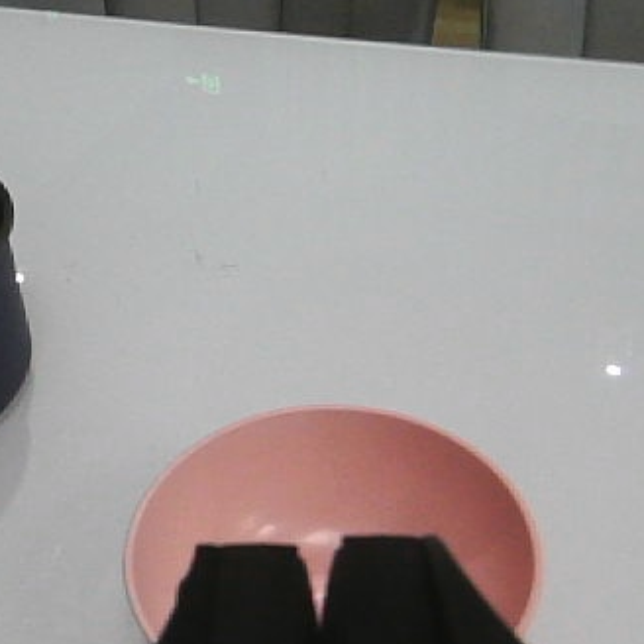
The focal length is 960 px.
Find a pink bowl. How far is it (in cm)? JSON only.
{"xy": [305, 478], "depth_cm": 37.4}
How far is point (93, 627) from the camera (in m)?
0.360
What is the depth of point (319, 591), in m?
0.353
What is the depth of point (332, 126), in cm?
71.5
